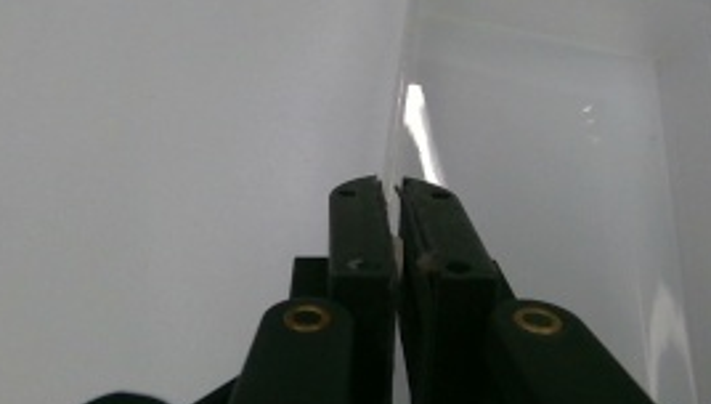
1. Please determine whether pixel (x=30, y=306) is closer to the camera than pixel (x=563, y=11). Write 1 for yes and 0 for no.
1
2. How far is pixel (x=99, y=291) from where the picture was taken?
12.8 centimeters
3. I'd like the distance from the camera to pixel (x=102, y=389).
11.9 centimeters
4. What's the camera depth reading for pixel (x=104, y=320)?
12.5 centimeters
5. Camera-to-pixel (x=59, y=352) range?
12.2 centimeters
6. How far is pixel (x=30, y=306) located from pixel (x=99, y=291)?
1.6 centimeters
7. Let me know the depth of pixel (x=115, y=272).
13.0 centimeters
